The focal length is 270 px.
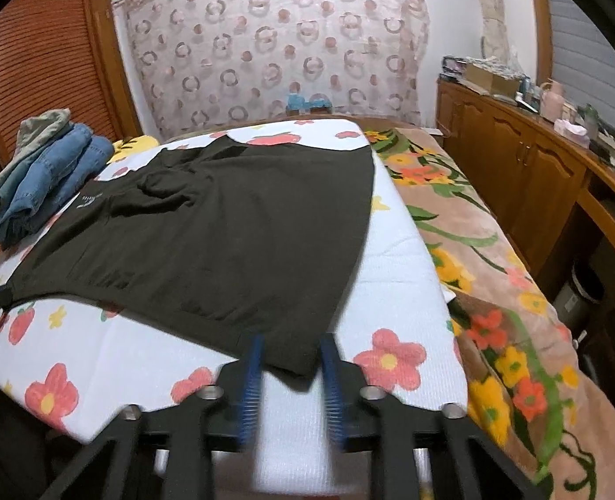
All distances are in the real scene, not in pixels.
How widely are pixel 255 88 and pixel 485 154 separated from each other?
64.36 inches

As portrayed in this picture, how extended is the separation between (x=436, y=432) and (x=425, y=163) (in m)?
1.072

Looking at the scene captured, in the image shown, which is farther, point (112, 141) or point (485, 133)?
point (485, 133)

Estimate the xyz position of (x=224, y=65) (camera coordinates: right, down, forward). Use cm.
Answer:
(-57.9, -141.6, 171.4)

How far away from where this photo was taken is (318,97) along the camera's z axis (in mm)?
1902

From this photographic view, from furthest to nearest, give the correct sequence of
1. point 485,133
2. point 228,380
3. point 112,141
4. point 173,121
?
point 173,121 → point 485,133 → point 112,141 → point 228,380

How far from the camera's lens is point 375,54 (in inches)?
63.91

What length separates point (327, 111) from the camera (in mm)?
1821

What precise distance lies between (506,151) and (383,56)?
112.8cm

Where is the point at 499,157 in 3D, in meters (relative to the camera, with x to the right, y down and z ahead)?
(1.016, -0.516, 1.164)

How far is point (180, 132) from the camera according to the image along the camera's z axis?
2070 mm

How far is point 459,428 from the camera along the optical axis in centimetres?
5.6

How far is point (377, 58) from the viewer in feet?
5.402

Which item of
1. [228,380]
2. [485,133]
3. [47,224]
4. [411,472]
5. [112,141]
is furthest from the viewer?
[485,133]

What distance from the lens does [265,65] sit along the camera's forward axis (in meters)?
1.733

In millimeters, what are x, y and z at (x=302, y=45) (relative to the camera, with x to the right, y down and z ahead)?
(-2, -1494, 1634)

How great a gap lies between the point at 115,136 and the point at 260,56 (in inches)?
48.81

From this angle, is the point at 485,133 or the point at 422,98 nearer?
the point at 485,133

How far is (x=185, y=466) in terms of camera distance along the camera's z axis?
1.70 inches

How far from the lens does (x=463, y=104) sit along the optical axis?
1412 millimetres

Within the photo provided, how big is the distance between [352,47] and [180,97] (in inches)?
54.27

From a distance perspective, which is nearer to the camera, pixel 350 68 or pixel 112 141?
pixel 112 141

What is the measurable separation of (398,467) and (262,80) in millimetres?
2243
